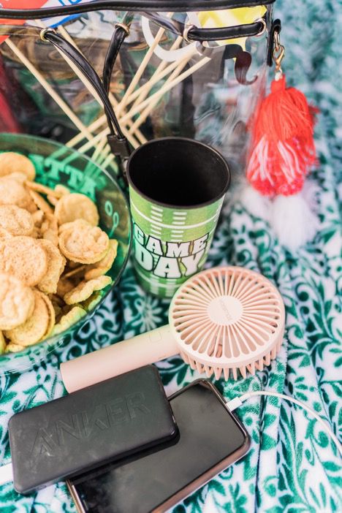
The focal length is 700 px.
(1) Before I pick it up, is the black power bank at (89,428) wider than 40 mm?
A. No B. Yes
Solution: B
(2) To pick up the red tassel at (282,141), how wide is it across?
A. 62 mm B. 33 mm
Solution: A
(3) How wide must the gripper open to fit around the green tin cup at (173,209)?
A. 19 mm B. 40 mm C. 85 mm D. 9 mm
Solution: C
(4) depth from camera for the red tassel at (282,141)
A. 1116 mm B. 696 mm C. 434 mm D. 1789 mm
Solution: B
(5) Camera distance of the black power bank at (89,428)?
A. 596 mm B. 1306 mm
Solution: A
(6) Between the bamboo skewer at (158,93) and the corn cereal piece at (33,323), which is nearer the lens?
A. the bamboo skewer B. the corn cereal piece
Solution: B
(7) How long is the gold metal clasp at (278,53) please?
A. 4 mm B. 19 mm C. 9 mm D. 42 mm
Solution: D
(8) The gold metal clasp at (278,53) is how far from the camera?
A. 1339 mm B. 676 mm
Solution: B
